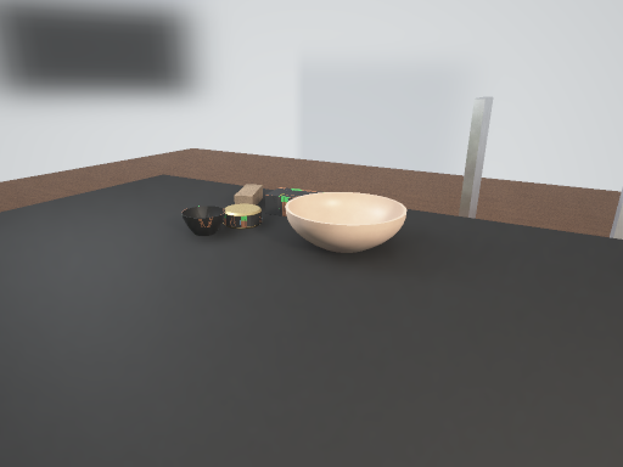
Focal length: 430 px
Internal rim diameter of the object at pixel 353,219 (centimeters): 22.1
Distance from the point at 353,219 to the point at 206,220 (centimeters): 30.6
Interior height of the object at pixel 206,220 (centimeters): 4.3
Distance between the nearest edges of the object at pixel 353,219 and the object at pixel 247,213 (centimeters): 9.7
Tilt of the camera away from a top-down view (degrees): 71
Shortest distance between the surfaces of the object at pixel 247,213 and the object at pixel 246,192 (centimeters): 6.2
